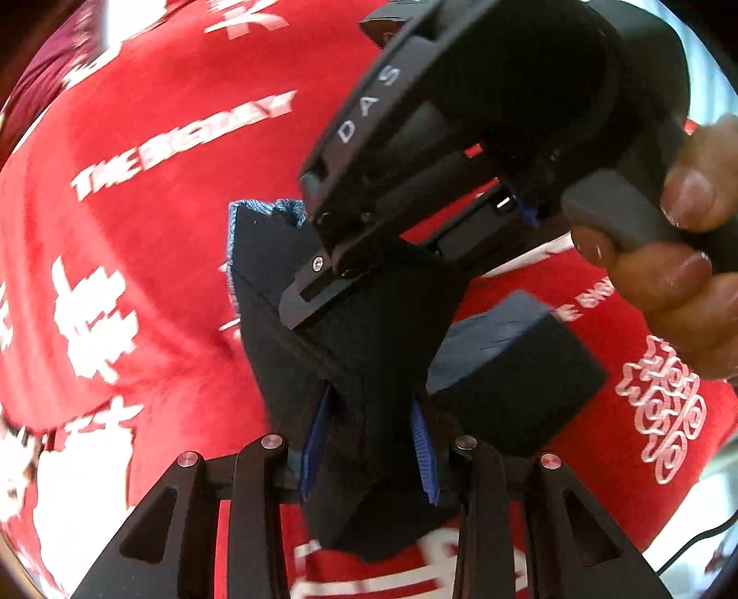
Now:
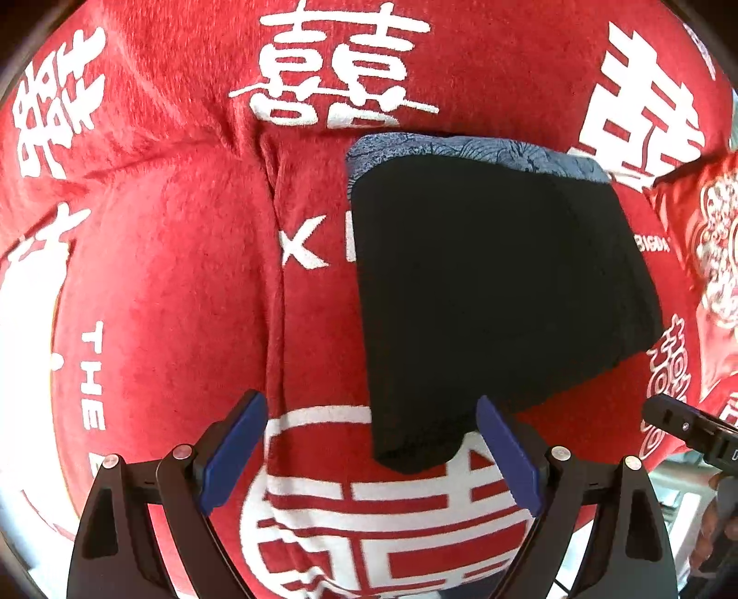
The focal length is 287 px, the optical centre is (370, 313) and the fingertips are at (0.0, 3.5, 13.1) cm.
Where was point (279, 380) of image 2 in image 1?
[302, 521]
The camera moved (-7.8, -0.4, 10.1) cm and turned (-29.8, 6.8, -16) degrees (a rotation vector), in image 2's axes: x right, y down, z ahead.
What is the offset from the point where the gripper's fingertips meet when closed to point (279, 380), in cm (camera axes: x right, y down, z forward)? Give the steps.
Match in image 1: (302, 521)
Lens distortion: too large to triangulate
Depth ≈ 20.9 cm
Right of the camera ≈ -7.0 cm
Down from the camera ≈ 5.2 cm
Offset = (right, down, depth) - fingertips = (-7.0, 5.2, 20.9) - (0.0, 3.5, 13.1) = (-7.0, 1.7, 7.8) cm
Is that point where the fingertips would close? no
